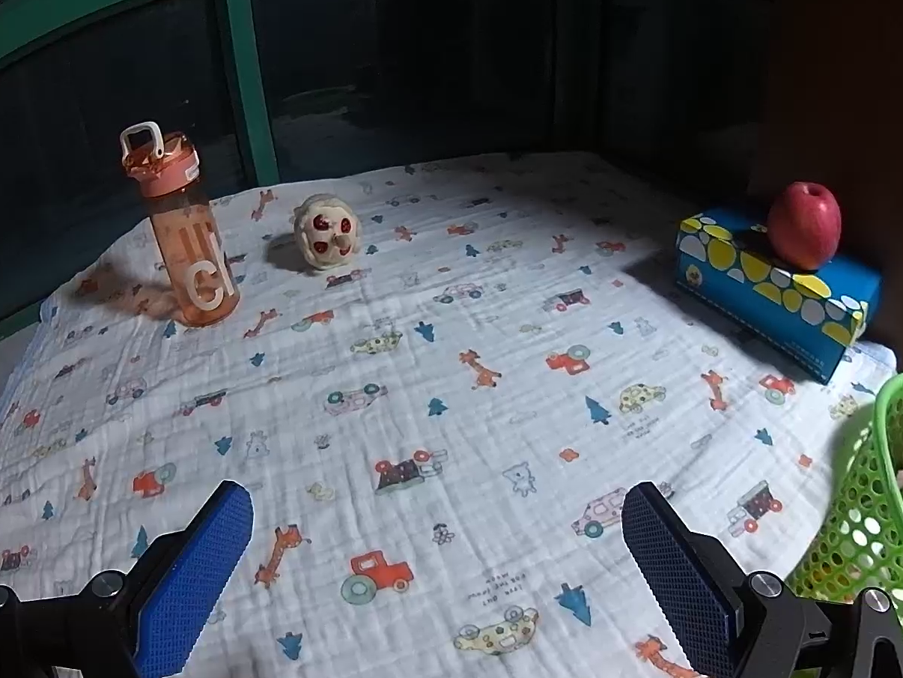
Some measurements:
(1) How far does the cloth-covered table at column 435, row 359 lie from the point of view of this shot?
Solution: 0.415 m.
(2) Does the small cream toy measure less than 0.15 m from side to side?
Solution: Yep.
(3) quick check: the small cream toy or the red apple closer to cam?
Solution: The red apple.
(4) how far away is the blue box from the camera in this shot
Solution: 0.350 m.
